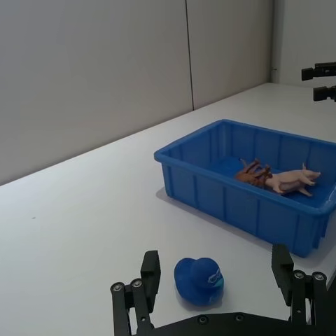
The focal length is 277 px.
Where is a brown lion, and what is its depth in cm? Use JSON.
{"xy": [250, 174], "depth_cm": 39.0}
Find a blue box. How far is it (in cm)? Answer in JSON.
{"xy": [186, 163], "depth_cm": 35.7}
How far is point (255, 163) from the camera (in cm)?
41.2
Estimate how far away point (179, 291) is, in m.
0.256
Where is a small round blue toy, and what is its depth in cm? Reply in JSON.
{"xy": [198, 280], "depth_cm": 24.5}
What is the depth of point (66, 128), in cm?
52.8
